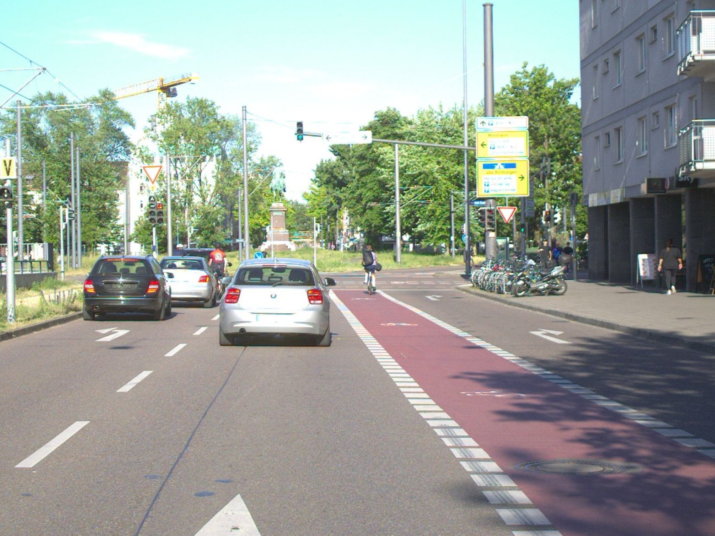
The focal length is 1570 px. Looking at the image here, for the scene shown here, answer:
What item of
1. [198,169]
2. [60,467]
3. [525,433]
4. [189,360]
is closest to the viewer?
[60,467]

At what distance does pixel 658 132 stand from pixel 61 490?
46.3 meters

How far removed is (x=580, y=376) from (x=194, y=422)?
734 centimetres

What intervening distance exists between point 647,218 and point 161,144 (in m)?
18.5

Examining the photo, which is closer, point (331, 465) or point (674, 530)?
point (674, 530)

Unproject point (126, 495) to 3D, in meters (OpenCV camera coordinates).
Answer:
(-1.43, 1.41, 9.72)

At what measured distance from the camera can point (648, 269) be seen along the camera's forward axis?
56208 mm

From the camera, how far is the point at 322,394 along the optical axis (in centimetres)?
1676

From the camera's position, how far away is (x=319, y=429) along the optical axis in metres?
13.5

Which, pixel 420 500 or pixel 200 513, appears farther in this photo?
pixel 420 500

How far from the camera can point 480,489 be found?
33.0ft

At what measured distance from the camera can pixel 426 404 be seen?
1585cm

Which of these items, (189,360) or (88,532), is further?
(189,360)

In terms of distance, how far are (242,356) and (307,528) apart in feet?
48.5

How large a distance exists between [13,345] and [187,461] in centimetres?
1413

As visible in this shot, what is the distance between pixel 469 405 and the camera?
15.8m

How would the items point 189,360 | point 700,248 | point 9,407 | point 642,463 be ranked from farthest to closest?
point 700,248 → point 189,360 → point 9,407 → point 642,463

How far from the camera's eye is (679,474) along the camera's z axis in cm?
1090

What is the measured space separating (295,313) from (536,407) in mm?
8557

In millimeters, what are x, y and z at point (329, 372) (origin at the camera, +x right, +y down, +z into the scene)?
(-365, 1345, 20352)

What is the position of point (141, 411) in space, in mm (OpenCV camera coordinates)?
(-2037, 1345, 14741)

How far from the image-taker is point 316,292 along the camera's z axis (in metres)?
23.9

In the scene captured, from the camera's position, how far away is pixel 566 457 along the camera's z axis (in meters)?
11.9
